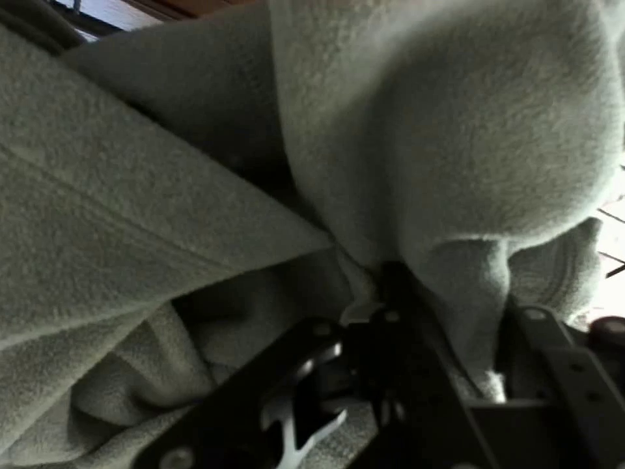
### Is it point <131, 208> or point <183, 429> that's farther from the camera?
point <131, 208>

### Report the depth value at point <465, 126>. Give it in mm. A rough figure will do.
111 millimeters

### From this vantage point, how far off is point <526, 220> in mm? A rough figure will do.
114 millimeters

### Is point <480, 122> less than 53 millimeters out from the lens? Reply YES or NO.
NO

### Can you measure point <465, 126> to point <526, 220> in mm? A rough figure will do.
28 millimeters

### For this image, determine the depth of point <422, 352>. Give it in mm. A rough figure will do.
102 millimeters

### Camera-to-point <542, 119> range in mm? A rough figure will do.
105 millimeters

### Roughly how far is point <480, 122> from point <422, 352> in the actual scene in mm? A rough figure will do.
54 millimeters

